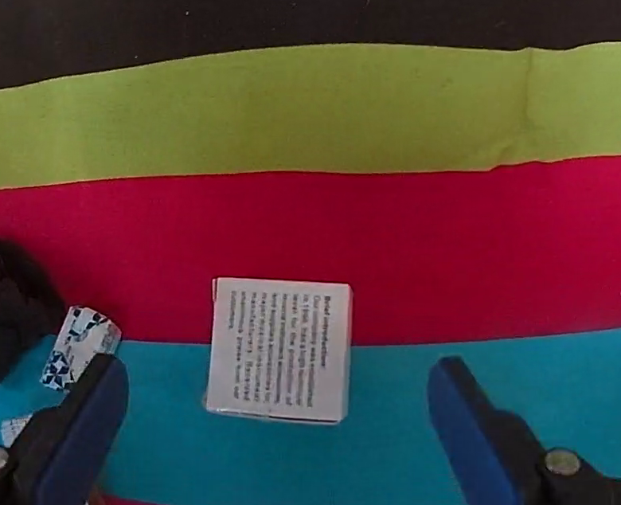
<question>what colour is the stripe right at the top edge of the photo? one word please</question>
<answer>black</answer>
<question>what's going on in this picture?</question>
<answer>a small white box with printed text sits on a striped cloth between two gripper fingers, with a few other items at the left edge.</answer>
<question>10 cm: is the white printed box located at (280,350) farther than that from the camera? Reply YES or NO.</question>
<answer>YES</answer>
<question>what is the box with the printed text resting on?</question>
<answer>a striped cloth</answer>
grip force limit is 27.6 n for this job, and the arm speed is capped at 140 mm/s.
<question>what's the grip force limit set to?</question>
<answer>27.6 n</answer>
